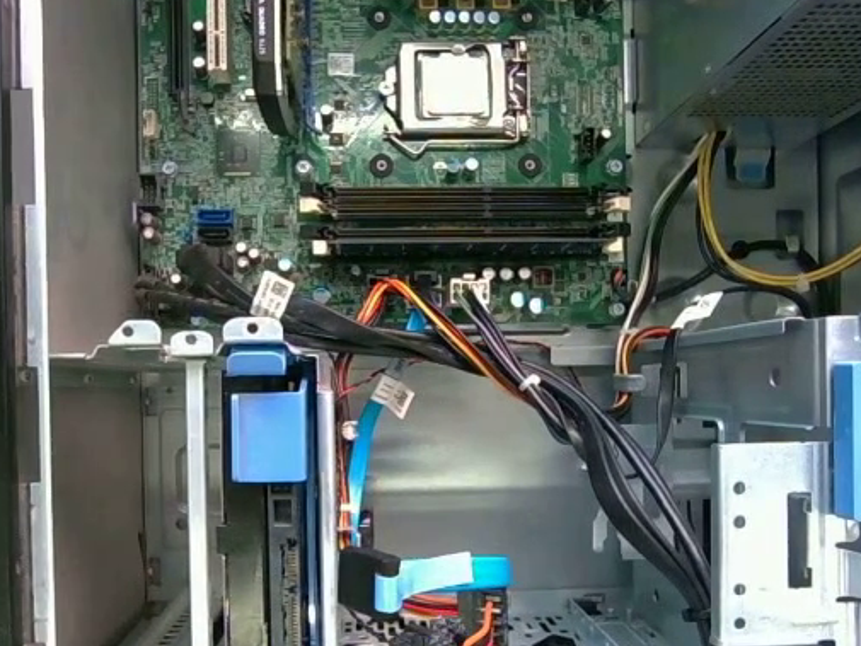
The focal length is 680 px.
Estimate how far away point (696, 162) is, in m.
0.334
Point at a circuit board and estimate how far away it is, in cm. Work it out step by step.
Pixel: (210, 155)
Edges: (140, 154), (624, 154)
Apparent span = 624 - 140 = 484 px
Physical span ≈ 24.4 cm
Depth = focal length × physical span / apparent span = 680 × 24.4 / 484 = 34.3 cm
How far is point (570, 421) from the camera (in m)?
0.283
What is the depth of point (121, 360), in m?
0.219
